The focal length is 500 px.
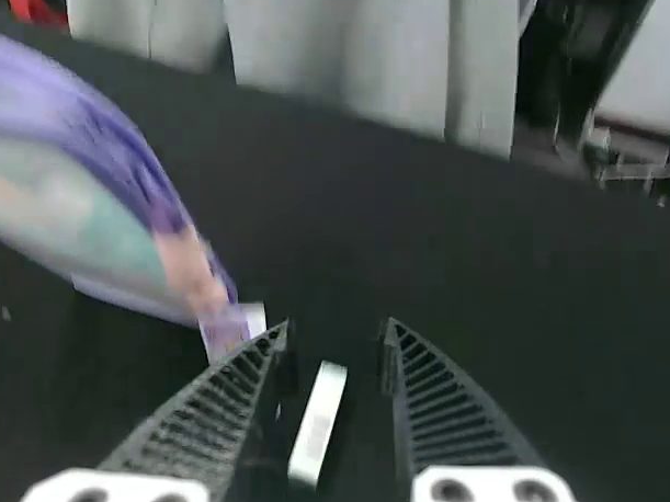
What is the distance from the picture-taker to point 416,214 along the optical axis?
0.365 m

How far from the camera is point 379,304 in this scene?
1.051 ft

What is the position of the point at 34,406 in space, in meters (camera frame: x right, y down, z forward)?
(-0.168, 0.087, 0.280)

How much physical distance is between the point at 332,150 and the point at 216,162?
0.094 meters

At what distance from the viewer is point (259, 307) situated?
0.319 m

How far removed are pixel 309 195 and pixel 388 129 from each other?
99mm

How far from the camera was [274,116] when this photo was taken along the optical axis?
42.9 cm

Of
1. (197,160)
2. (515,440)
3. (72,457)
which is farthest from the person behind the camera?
(197,160)

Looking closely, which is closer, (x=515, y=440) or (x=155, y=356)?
(x=515, y=440)

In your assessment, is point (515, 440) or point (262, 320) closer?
point (515, 440)

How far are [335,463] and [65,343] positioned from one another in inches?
6.95

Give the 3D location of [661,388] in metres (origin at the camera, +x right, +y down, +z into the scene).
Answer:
(0.188, 0.079, 0.288)

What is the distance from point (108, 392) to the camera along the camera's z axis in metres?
0.285

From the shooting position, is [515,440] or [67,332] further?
[67,332]

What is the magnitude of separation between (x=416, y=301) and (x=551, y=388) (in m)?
0.091

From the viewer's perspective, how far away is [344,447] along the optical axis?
269mm

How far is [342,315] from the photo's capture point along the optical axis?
1.034 ft

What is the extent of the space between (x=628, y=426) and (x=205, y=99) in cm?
39.8

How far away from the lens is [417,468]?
83mm

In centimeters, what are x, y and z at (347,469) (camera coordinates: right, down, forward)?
(0.6, 11.4, 26.2)

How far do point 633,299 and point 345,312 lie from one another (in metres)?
0.185

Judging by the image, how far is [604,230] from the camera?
35.6 cm

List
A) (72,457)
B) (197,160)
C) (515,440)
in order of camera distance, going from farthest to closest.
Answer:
1. (197,160)
2. (72,457)
3. (515,440)
